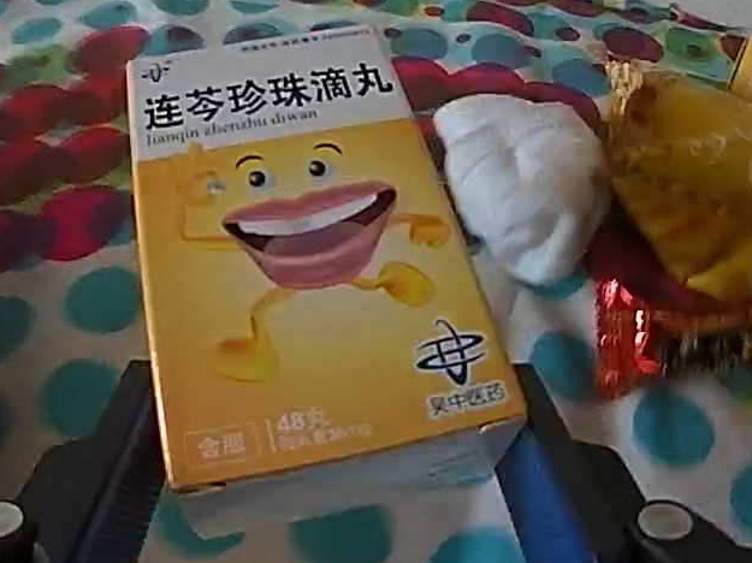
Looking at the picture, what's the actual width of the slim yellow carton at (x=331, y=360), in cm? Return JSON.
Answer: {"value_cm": 4.8}
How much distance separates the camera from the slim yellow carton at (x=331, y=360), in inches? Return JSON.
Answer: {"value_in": 3.9}
